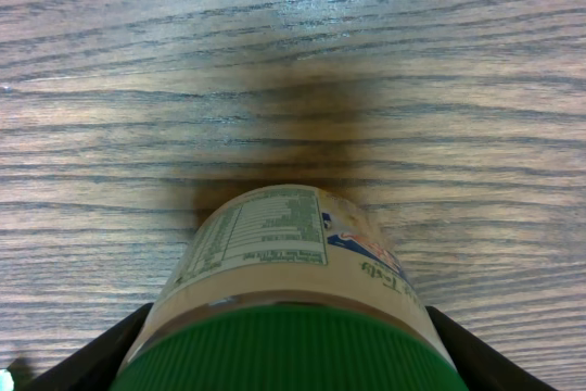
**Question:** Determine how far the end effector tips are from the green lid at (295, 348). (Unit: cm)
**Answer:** 4.2cm

